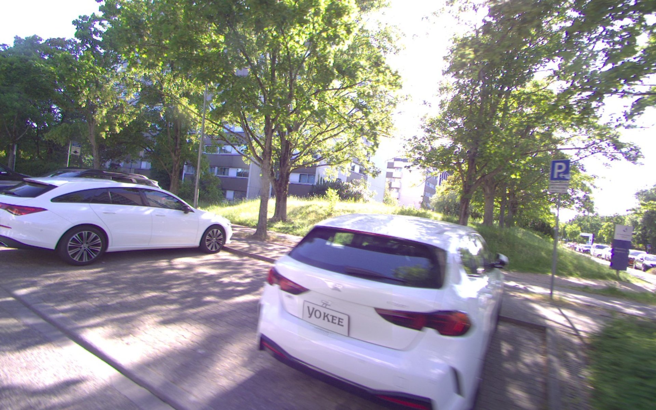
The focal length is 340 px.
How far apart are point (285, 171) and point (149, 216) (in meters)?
10.8

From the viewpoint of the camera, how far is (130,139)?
2126 cm

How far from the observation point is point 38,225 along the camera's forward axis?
5163 millimetres

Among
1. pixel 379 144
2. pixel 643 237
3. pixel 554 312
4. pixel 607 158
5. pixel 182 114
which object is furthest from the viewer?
pixel 643 237

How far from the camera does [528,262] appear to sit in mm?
13362

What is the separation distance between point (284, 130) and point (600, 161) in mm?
14421

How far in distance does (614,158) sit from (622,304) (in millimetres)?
8418

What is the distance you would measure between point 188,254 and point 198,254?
299 millimetres

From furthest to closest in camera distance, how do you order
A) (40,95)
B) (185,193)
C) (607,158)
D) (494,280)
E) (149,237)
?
(185,193), (40,95), (607,158), (149,237), (494,280)

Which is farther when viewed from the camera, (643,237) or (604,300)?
(643,237)

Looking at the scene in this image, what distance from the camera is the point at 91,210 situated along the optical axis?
5.75 metres

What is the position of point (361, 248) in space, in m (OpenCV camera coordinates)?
(0.25, 0.26, 2.60)

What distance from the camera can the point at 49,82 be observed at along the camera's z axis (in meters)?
15.3

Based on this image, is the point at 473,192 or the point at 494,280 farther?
the point at 473,192

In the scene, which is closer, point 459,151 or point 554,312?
point 554,312

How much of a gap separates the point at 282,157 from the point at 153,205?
11.0 m

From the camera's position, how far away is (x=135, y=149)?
22.8 m

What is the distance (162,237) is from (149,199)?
170 centimetres

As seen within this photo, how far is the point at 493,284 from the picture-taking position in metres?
3.15

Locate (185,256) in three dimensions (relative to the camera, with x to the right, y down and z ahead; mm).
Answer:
(-3133, 890, 7346)

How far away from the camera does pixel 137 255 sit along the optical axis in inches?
275

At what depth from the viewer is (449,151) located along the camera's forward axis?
12651mm

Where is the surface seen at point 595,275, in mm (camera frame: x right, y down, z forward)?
(10438, 2324, 13219)
